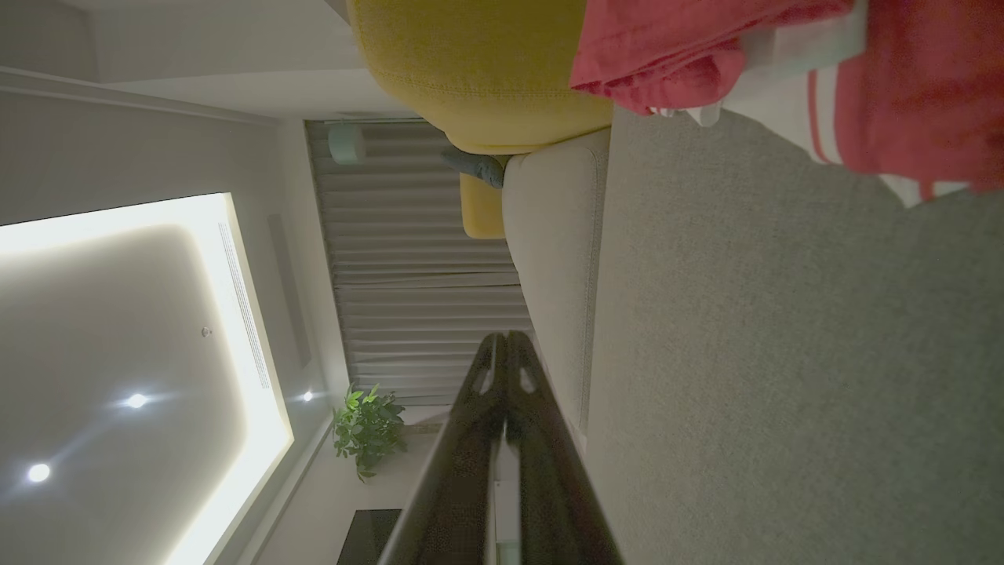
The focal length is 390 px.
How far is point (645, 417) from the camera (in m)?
0.277
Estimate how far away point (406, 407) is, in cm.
432.2
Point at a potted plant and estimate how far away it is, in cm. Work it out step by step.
Position in the image: (369, 428)
Endpoints: (336, 452), (396, 404)
Size in pixels = √((396 - 336)² + (452 - 404)²) = 77 px
Physical size ≈ 68.0 cm
Depth = focal length · physical size / size in pixels = 390 · 68.0 / 77 = 344.4 cm
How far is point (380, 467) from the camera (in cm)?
343.8
